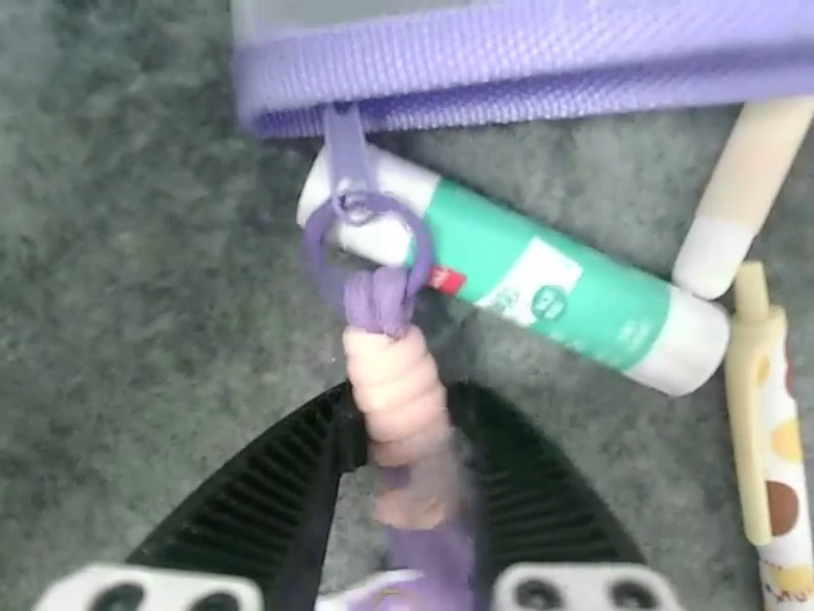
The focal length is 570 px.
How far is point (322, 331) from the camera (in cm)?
12.5
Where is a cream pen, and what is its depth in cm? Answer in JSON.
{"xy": [751, 153], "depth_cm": 11.4}
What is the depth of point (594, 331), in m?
0.110
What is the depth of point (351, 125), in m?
0.104
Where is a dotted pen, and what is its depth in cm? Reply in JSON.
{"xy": [768, 433], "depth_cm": 11.9}
